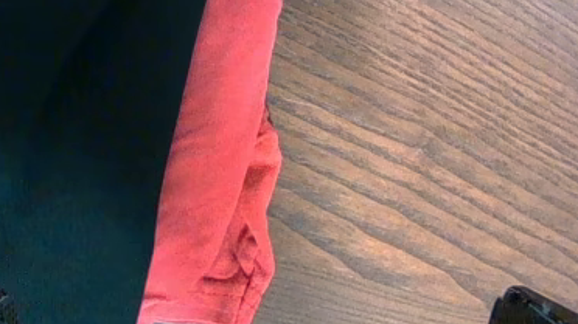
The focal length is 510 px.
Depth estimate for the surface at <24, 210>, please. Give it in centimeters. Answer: The depth is 16.8 cm.
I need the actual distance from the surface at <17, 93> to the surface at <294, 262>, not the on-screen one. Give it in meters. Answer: Best guess: 0.140 m.
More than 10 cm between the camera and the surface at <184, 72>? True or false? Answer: true
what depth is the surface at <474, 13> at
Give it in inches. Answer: Around 10.6 in.
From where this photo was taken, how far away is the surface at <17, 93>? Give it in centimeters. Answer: Its depth is about 16.0 cm.
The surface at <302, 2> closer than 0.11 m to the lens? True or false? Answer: false
